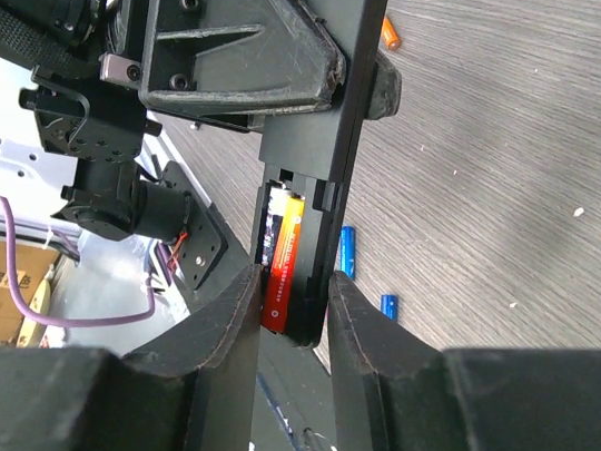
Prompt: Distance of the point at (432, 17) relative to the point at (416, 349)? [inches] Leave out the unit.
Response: 12.8

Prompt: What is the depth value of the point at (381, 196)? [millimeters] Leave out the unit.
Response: 331

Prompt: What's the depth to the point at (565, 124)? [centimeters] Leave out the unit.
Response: 24.9

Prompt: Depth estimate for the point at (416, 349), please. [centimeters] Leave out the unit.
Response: 8.0

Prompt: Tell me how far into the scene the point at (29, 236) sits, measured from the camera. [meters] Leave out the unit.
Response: 0.725

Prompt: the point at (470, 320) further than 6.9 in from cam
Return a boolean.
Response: true

